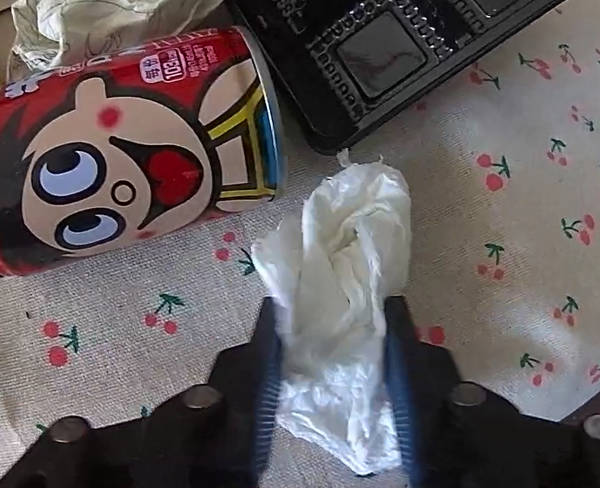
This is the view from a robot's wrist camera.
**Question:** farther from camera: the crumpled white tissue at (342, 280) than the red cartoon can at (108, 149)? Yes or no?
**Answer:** Yes

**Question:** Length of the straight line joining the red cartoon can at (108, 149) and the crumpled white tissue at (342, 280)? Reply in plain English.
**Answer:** The actual distance between the red cartoon can at (108, 149) and the crumpled white tissue at (342, 280) is close to 6.4 cm.

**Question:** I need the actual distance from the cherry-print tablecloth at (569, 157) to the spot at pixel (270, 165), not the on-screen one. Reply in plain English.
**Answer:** Going straight from the cherry-print tablecloth at (569, 157) to the spot at pixel (270, 165) covers 12.2 cm.

